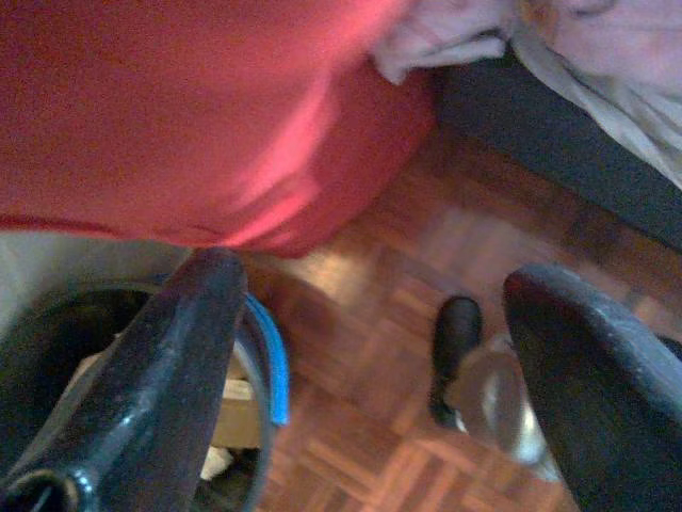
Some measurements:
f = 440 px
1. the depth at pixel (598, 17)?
277 mm
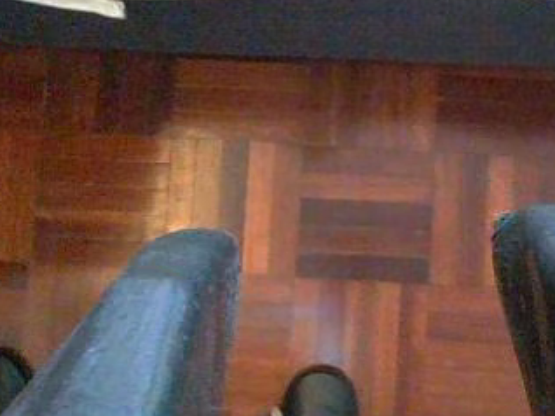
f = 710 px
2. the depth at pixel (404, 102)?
681 mm
